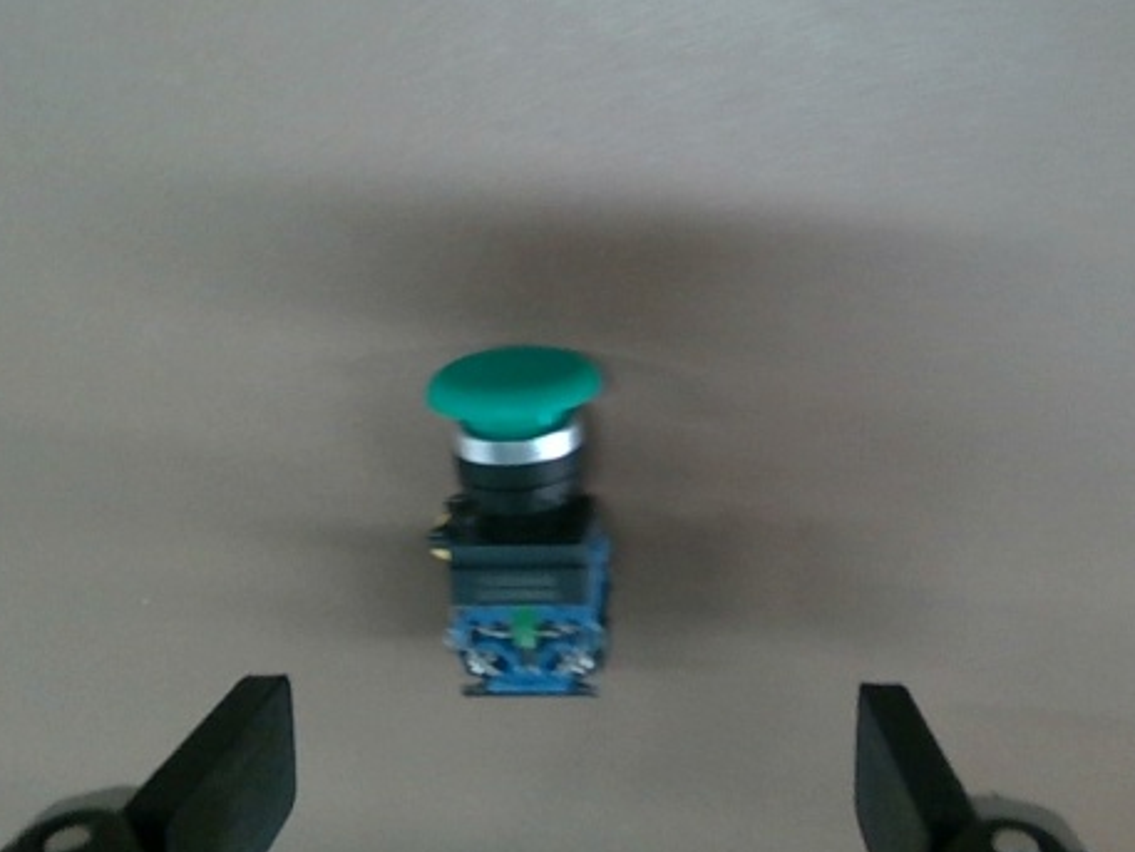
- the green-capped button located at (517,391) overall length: 0.038 m
